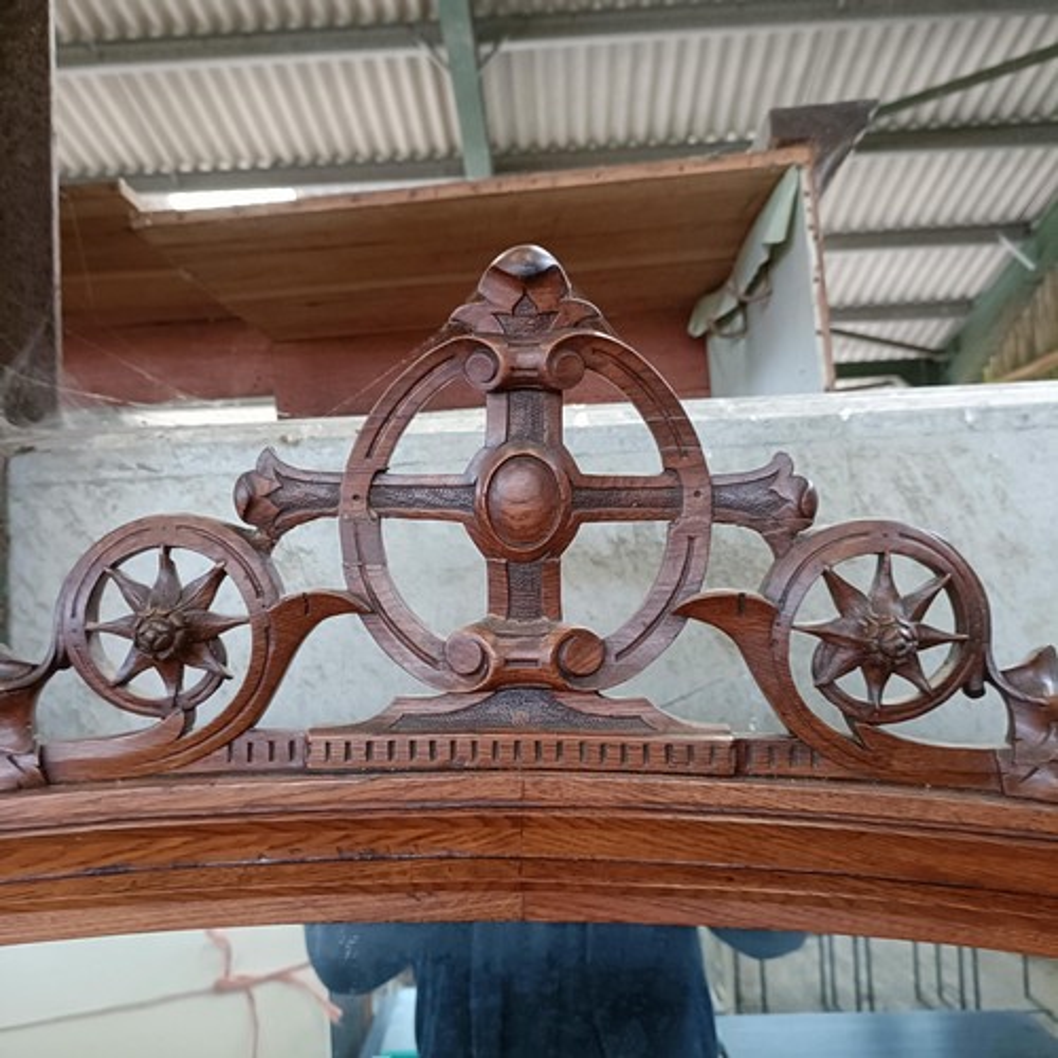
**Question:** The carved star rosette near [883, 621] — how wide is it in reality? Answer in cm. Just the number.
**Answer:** 12.2

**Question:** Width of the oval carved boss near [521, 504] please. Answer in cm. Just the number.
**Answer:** 5.1

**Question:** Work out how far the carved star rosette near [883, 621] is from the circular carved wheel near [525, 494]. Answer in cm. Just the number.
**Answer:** 19.6

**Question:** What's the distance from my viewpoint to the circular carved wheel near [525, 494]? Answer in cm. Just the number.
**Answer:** 79.7

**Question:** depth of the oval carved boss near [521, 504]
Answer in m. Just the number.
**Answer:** 0.797

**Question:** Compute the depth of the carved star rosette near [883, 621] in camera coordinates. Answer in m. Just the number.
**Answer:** 0.795

